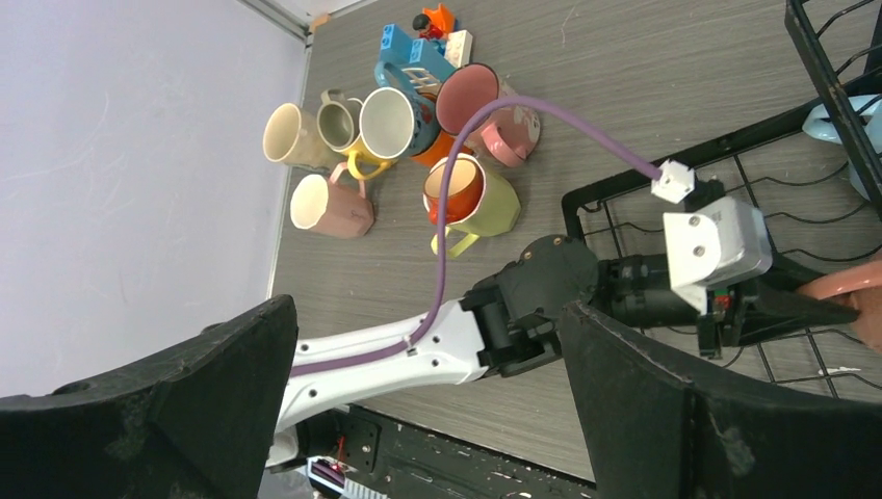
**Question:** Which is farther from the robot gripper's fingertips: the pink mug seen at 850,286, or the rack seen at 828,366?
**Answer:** The rack.

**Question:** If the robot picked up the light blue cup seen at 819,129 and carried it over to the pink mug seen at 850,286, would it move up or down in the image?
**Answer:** Down.

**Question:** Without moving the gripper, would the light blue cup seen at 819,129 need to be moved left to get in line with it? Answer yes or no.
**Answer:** Yes.

